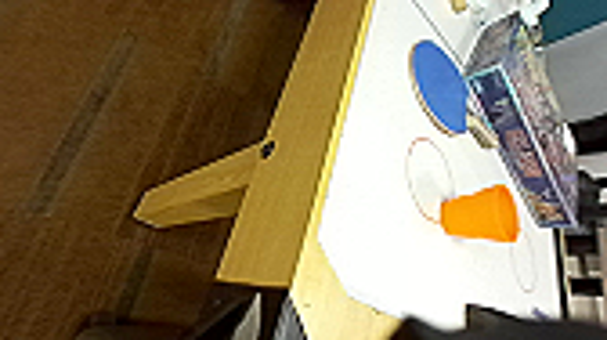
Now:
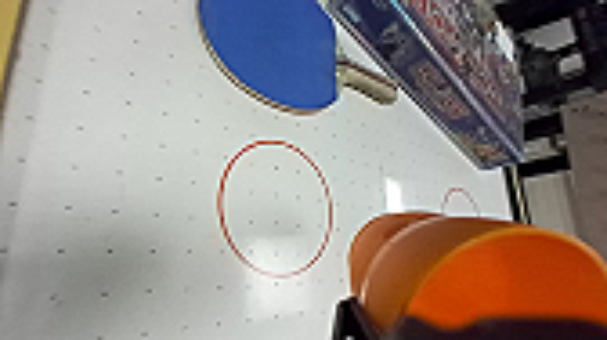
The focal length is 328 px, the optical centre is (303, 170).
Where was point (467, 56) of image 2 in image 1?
[545, 136]
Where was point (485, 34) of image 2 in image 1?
[556, 127]
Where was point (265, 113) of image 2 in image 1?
[430, 127]
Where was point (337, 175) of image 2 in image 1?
[457, 178]
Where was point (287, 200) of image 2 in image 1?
[433, 177]
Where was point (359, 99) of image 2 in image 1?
[471, 140]
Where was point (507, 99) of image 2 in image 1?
[566, 176]
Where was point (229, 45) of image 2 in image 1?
[422, 81]
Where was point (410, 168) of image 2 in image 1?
hidden
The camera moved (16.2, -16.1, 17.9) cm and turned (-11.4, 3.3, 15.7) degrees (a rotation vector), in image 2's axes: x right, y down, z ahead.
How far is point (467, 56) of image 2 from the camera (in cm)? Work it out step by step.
Match in image 1: (545, 136)
Lens distortion: small
With the camera's turn undone = (545, 136) rotated by (11.4, -3.3, -15.7) degrees = (503, 7)
Disparity in y = 7 - 56 = -49 px
Pixels from centre = 7 - 170 = -163 px
Depth = (focal length * move down - pixels from centre * move ahead) / disparity = (328 * (-16.1) - (-163) * 17.9) / (-49) = (-5280.8 - (-2917.7)) / (-49) = -2363.1 / (-49) = 48.2 cm
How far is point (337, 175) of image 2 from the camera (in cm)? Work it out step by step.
Match in image 1: (457, 178)
Lens distortion: small
With the camera's turn undone = (457, 178) rotated by (11.4, -3.3, -15.7) degrees = (426, 74)
Disparity in y = 74 - 175 = -101 px
Pixels from centre = 74 - 170 = -96 px
Depth = (focal length * move down - pixels from centre * move ahead) / disparity = (328 * (-16.1) - (-96) * 17.9) / (-101) = (-5280.8 - (-1718.4)) / (-101) = -3562.4 / (-101) = 35.3 cm
